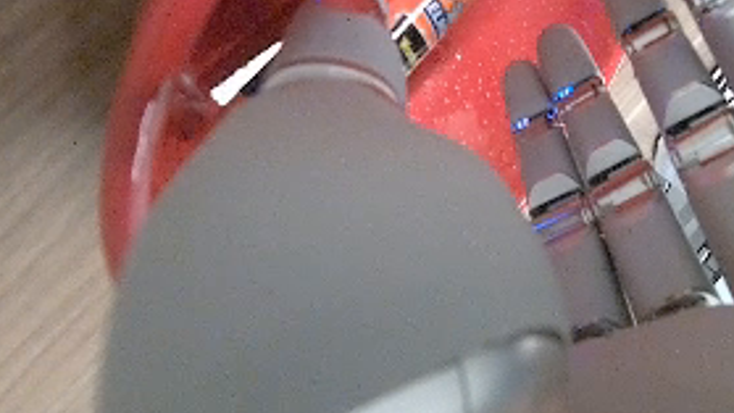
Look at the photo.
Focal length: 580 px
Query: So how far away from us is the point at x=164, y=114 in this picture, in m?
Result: approximately 0.099 meters
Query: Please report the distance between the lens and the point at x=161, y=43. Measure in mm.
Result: approximately 91 millimeters
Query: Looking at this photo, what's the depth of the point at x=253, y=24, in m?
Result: approximately 0.161 meters
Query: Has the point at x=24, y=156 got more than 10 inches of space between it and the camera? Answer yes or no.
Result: no
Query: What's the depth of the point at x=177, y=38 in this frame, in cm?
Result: approximately 9.1 centimeters
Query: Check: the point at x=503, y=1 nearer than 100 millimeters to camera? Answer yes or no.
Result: no
